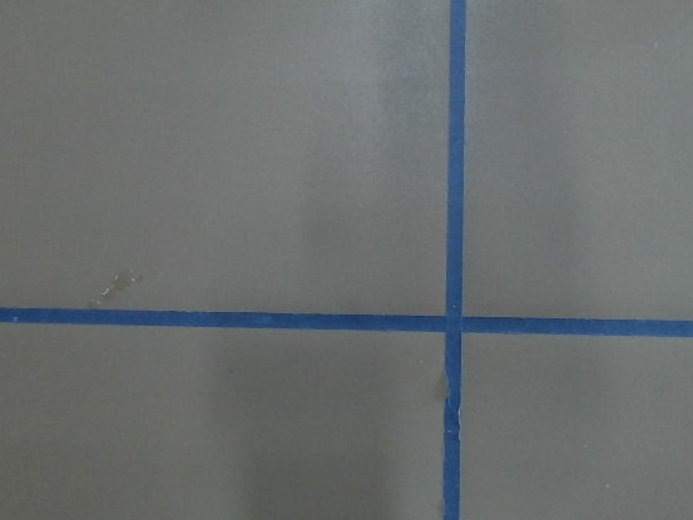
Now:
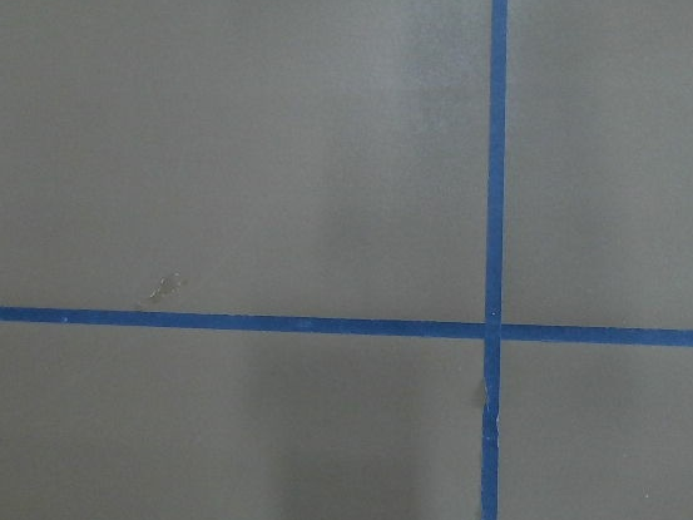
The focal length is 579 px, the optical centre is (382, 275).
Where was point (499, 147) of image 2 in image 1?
[459, 138]
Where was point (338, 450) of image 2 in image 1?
[299, 447]
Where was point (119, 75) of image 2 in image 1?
[69, 66]
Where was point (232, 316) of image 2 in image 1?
[189, 312]
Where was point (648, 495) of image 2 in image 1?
[609, 485]
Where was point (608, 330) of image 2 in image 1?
[568, 321]
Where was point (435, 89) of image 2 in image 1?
[394, 80]
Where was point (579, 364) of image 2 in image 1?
[540, 355]
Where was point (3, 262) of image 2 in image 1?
out of view
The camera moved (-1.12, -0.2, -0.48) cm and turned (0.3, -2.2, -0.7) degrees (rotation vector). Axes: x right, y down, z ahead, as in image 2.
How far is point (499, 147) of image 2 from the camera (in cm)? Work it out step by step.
Match in image 1: (459, 138)
Lens distortion: small
Corrected for the turn = (459, 138) rotated by (-0.3, 2.2, 0.7) degrees = (483, 141)
Parallax in x = 483 - 499 = -16 px
Pixels from centre = 483 - 382 = 101 px
Depth = (focal length · move right - pixels from centre · move ahead) / parallax = (579 · (-1.12) - 101 · (-0.48)) / (-16) = (-648.48 - (-48.48)) / (-16) = -600 / (-16) = 37.5 cm
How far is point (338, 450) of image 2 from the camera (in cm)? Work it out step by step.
Match in image 1: (299, 447)
Lens distortion: small
Corrected for the turn = (299, 447) rotated by (-0.3, 2.2, 0.7) degrees = (319, 449)
Parallax in x = 319 - 338 = -19 px
Pixels from centre = 319 - 382 = -63 px
Depth = (focal length · move right - pixels from centre · move ahead) / parallax = (579 · (-1.12) - (-63) · (-0.48)) / (-19) = (-648.48 - 30.24) / (-19) = -678.72 / (-19) = 35.7 cm
